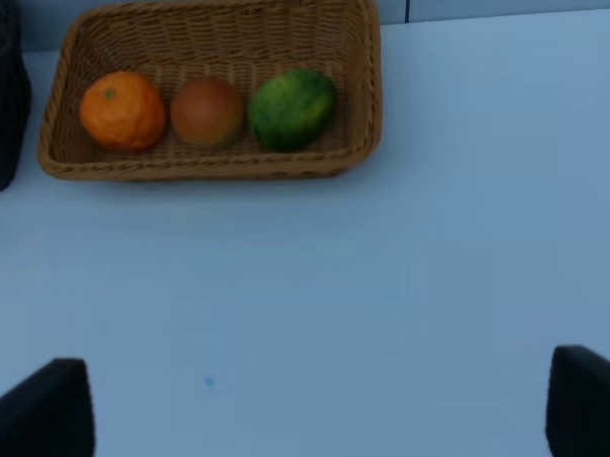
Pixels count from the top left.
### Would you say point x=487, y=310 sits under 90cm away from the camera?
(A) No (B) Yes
B

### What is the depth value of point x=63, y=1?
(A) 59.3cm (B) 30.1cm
A

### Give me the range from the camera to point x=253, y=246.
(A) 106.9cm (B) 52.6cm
B

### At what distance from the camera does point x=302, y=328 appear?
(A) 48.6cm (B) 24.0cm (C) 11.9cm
A

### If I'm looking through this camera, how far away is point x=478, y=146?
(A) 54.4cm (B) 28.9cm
A

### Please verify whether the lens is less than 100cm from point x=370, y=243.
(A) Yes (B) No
A

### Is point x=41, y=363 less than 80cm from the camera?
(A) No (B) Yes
B

